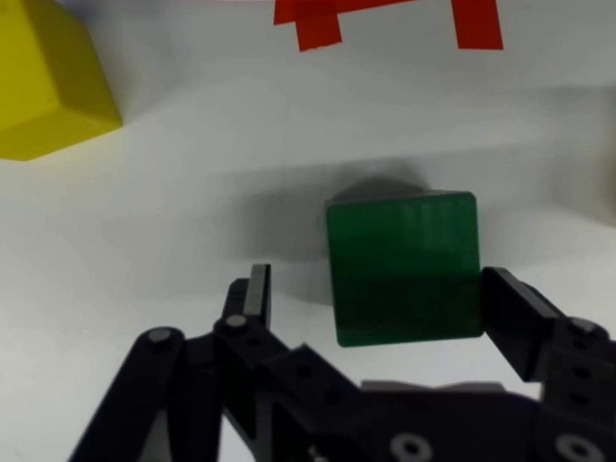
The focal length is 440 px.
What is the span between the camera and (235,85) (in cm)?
19.4

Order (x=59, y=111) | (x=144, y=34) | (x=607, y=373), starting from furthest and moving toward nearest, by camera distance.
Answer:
(x=144, y=34) > (x=59, y=111) > (x=607, y=373)

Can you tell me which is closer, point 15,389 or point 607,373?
point 607,373

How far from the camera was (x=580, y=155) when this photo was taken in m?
0.196

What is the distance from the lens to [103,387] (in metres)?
0.208

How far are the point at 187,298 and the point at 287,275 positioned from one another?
4.8 cm

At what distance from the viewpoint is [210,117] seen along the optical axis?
0.641 feet

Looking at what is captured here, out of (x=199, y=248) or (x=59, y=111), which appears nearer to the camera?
(x=59, y=111)

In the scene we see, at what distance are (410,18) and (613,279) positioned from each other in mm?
146

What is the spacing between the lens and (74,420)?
0.210 m

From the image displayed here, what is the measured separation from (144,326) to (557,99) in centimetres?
21.1

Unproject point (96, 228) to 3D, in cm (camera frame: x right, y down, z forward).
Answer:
(-9.9, -0.1, 20.1)

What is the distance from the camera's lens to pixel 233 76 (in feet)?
0.635

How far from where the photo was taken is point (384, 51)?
7.57 inches

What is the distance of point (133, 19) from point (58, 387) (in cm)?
17.7

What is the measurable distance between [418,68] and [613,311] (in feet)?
0.455

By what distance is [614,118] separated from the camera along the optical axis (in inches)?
7.66

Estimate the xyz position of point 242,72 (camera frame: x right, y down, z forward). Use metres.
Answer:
(-0.029, -0.071, 0.193)

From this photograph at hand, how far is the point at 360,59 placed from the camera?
7.59 inches

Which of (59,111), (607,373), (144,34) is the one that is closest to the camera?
(607,373)

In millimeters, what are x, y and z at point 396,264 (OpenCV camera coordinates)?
(30, 11, 150)

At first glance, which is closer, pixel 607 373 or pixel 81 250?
pixel 607 373

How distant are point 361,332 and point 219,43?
13.7 cm
